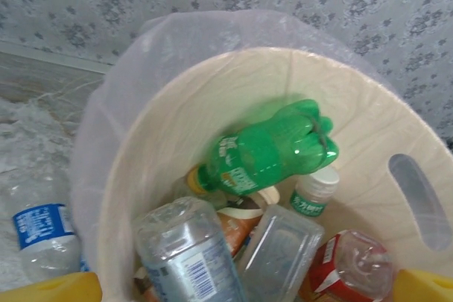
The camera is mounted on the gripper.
Reading the image from its top edge downward, does the green bottle at (x=281, y=147) come after the barcode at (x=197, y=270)?
no
If I want a cropped picture showing the barcode without the green bottle at (x=281, y=147), should I cut from the left or right side?
right
Would the claim 'the barcode sits to the left of the green bottle at (x=281, y=147) from the camera's view' be a mistake?
no
Which of the green bottle at (x=281, y=147) or the barcode would a wiper moving downward from the image's top border reach sooner?
the green bottle
